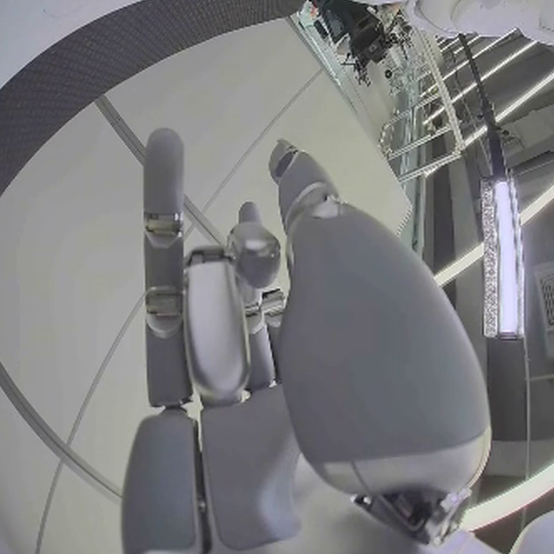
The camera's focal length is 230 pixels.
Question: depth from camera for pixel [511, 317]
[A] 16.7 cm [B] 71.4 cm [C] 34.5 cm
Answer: C

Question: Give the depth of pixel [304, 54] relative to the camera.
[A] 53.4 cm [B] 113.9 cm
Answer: B

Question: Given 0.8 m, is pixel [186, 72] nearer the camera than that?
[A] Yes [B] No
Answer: B

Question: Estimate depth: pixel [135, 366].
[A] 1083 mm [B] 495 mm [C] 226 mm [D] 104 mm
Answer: A

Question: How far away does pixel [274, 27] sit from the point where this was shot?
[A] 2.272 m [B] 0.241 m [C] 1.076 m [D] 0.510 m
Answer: C

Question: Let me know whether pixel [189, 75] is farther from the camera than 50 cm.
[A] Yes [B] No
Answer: A

